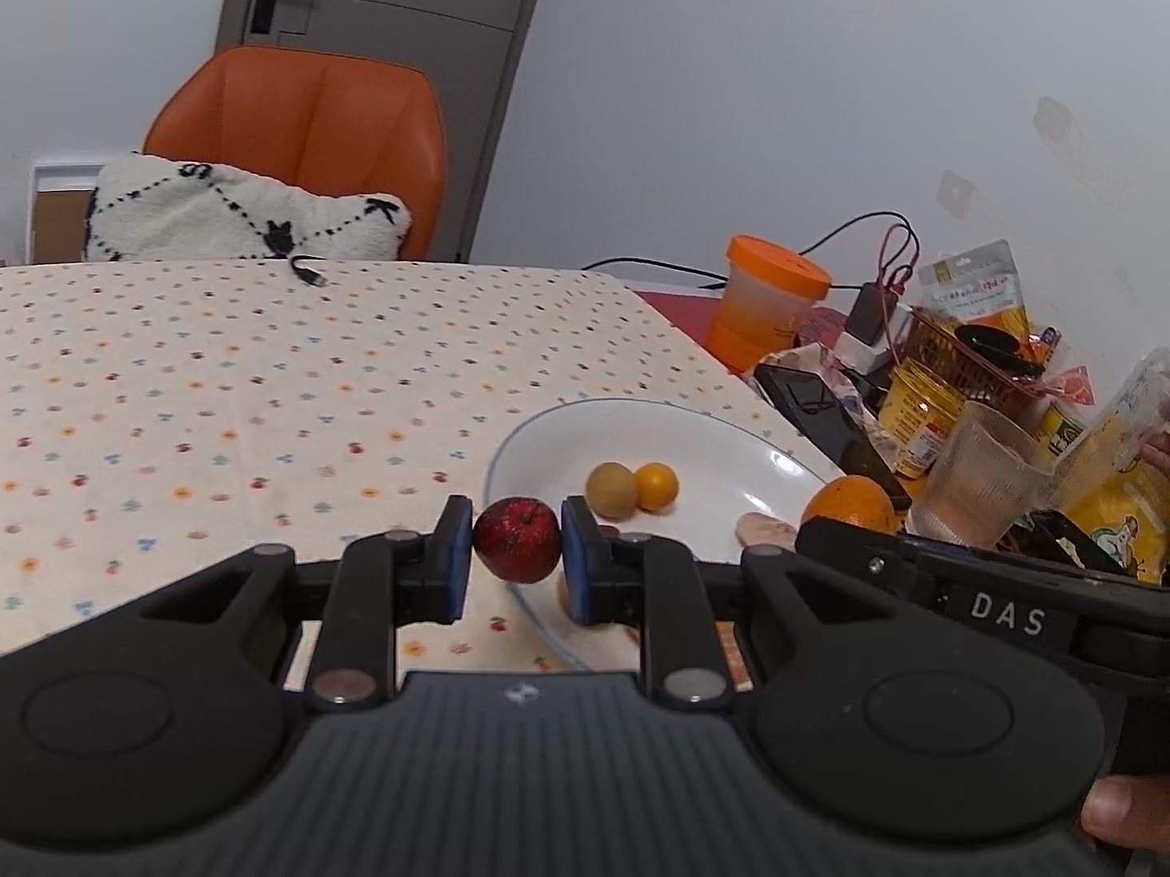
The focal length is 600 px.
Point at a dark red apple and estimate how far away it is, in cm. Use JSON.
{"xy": [518, 539], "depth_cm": 13.6}
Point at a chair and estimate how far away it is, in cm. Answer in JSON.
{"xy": [308, 136], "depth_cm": 85.3}
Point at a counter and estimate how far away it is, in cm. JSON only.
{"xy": [163, 410], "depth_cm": 27.9}
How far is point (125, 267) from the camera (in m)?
0.399
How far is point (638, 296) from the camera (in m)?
0.630
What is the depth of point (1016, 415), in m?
0.544
